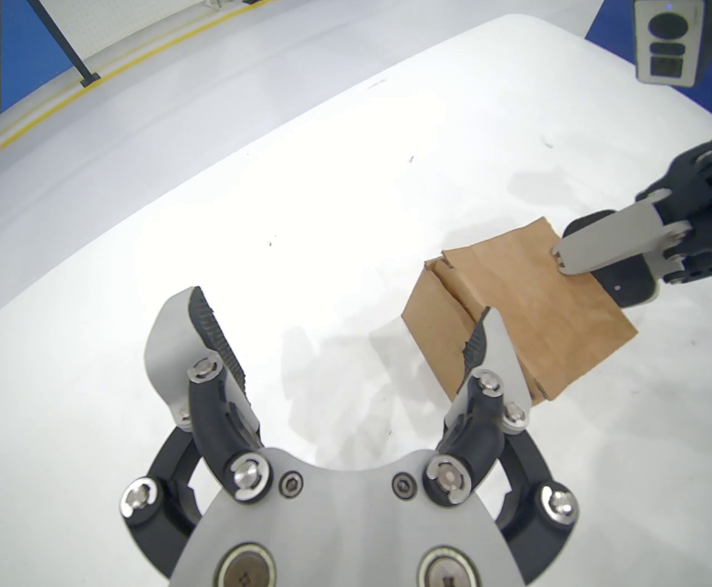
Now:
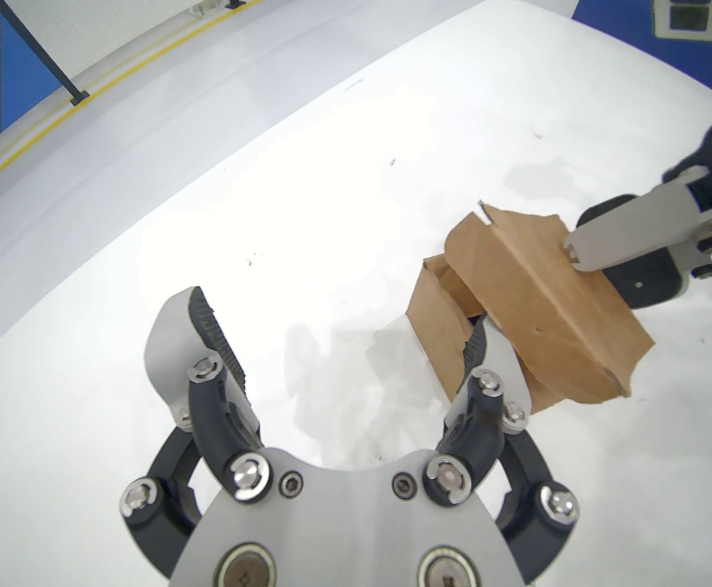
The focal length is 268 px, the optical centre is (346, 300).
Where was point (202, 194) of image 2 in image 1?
[220, 178]
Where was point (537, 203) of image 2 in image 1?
[538, 208]
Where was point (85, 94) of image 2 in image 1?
[96, 76]
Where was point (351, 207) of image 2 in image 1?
[364, 199]
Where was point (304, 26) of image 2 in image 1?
[320, 26]
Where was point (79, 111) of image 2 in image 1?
[89, 92]
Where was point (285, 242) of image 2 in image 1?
[299, 228]
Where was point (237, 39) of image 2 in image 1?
[252, 34]
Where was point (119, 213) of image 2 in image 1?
[124, 197]
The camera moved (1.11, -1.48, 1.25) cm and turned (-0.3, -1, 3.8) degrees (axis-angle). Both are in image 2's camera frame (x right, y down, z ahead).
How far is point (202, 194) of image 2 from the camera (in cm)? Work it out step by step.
In image 1: (220, 178)
Lens distortion: small
Without the rotation = (220, 178) rotated by (0.3, 1, -3.8) degrees = (218, 186)
Shift in x = 218 - 202 = 16 px
Pixels from centre = 218 - 346 = -128 px
Depth = (focal length * move right - pixels from centre * move ahead) / shift = (268 * 1.11 - (-128) * 1.25) / 16 = (297.48 - (-160)) / 16 = 457.48 / 16 = 28.6 cm
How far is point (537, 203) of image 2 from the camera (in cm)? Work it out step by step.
In image 1: (538, 208)
Lens distortion: too large to triangulate
Depth by eye: about 24.1 cm
